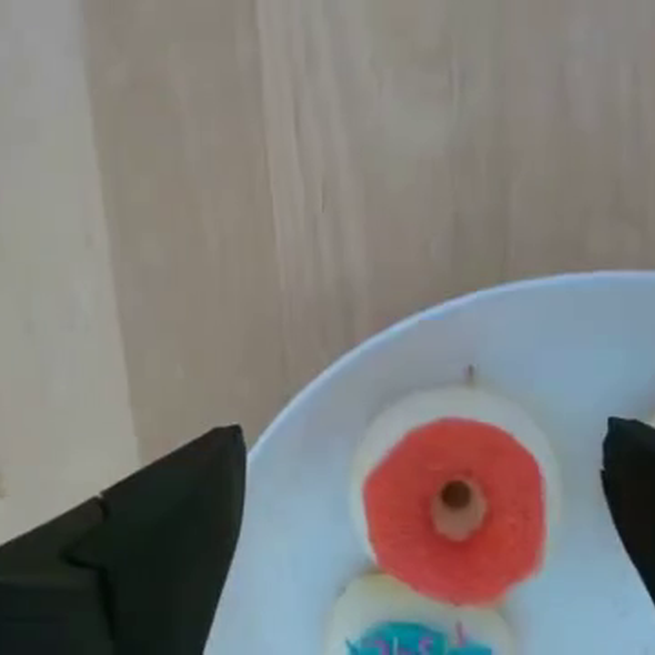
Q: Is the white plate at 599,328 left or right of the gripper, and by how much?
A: 4.4 cm to the right
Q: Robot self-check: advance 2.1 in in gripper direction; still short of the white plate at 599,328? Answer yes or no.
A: No
